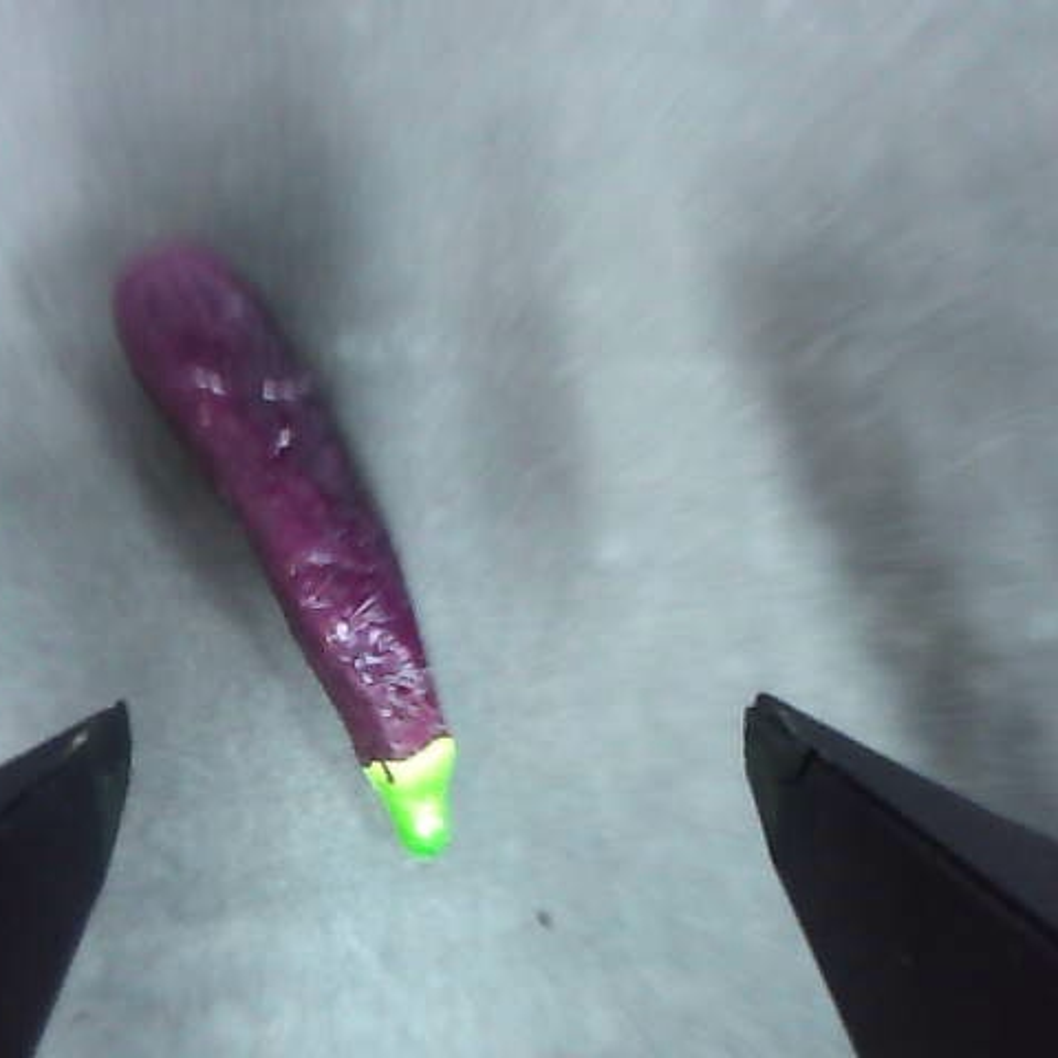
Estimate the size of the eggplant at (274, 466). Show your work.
True span ≈ 16.0 cm
Opposite edges: (151, 249), (453, 779)
Span in the image = √((453 - 151)² + (779 - 249)²) = 610 px
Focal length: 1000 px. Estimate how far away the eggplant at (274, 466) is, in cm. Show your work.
Distance from the camera = focal length × true span / span in the image = 1000 × 16.0 / 610 = 26.2 cm
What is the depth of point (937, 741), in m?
0.315
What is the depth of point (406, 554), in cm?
29.1
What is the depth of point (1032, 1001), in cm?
8.0
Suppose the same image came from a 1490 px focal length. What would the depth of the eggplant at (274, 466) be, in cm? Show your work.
Distance from the camera = focal length × true span / span in the image = 1490 × 16.0 / 610 = 39.1 cm
